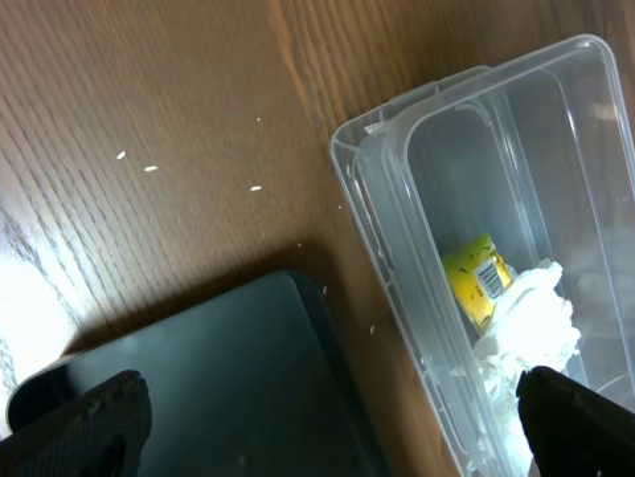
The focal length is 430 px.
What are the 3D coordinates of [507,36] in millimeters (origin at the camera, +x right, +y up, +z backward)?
(145, 154, -320)

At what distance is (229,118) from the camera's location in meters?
0.281

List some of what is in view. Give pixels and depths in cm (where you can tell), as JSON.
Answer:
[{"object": "yellow-green snack wrapper", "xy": [476, 277], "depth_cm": 30.6}, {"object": "clear rectangular plastic container", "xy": [368, 174]}, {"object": "crumpled white paper napkin", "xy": [527, 333], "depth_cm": 30.7}]

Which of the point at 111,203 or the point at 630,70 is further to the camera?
the point at 630,70

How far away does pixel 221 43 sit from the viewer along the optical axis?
10.77 inches

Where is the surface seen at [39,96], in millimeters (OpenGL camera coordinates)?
(-163, 83, -255)

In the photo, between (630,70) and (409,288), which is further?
(630,70)

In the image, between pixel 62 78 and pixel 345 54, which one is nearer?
pixel 62 78

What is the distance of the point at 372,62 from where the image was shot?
0.981ft

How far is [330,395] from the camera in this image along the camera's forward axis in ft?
1.069

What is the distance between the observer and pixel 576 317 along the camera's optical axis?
13.86 inches

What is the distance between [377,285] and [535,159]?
0.520ft

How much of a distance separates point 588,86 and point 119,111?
305 mm

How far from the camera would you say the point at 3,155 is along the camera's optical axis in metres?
0.255

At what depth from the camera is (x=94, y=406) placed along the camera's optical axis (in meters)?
0.077

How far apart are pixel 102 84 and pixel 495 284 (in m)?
0.292

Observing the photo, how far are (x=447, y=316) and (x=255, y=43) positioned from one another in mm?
206

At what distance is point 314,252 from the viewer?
1.013 feet
